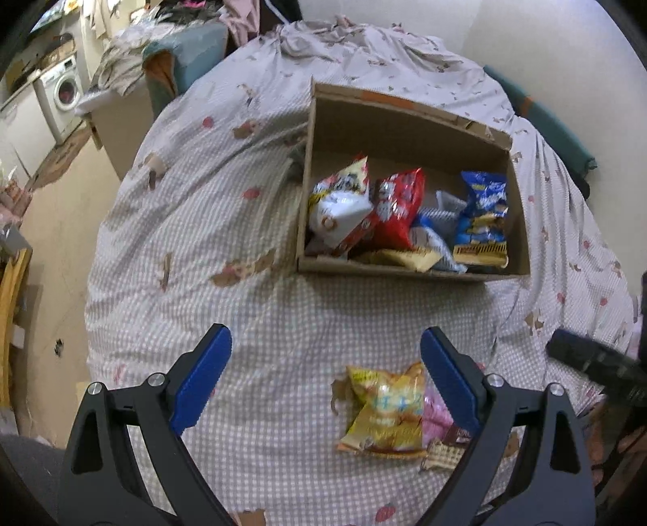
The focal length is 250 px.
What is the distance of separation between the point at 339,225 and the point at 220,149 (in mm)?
265

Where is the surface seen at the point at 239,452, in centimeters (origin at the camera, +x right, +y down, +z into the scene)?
(-8.0, 18.1, 17.2)

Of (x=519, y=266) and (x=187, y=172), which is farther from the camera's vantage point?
(x=187, y=172)

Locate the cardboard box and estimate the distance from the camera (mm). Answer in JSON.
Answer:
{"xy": [409, 133], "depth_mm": 279}

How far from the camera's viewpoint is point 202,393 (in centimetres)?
7.5

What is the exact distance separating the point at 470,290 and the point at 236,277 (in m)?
0.305

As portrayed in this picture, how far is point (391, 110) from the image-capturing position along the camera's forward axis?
24.3 cm

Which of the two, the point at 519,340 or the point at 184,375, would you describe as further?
the point at 519,340

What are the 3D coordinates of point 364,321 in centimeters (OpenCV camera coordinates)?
(4.3, 6.7, 26.1)

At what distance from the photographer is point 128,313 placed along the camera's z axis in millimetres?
212

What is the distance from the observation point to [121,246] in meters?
0.244

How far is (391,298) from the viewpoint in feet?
0.916

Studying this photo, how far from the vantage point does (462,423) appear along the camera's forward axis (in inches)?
2.43

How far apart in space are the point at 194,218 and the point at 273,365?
20.3cm

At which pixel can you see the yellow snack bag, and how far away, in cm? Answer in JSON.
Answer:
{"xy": [384, 408], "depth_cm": 17.7}

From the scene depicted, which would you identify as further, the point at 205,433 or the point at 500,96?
the point at 500,96

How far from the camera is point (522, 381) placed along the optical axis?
23.2 cm

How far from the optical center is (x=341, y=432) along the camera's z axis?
19.6cm

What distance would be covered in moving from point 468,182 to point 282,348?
26.1cm
